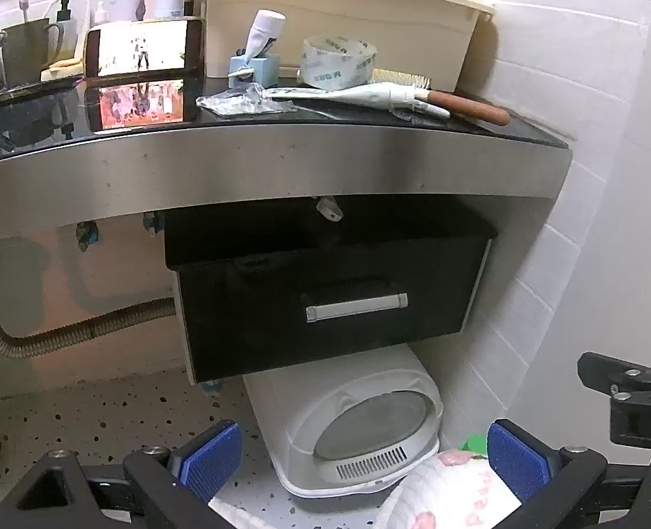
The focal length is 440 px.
Question: So how far away from us is the steel-edged black counter located at (227, 161) in this picture? Tell me briefly.
Answer: Estimated at 356 mm.

Question: Please tell me whether the white round-windowed appliance located at (355, 430) or the brown-handled brush located at (464, 105) is farther from the camera. Tell me briefly.
Answer: My answer is the white round-windowed appliance.

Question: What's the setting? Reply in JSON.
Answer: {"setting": "bathroom-like room with white tiled walls", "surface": "glossy dark countertop"}

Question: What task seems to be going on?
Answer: The gripper seems to be reaching toward the area under the counter, perhaps to handle the white items there, though the exact task isn't clear.

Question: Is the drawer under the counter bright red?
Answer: No, it's black.

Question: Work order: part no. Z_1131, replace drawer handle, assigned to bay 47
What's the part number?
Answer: The part number is Z_1131.

Question: At what distance from the camera does the glossy black drawer located at (326, 296) appear? Tell me briefly.
Answer: Around 550 mm.

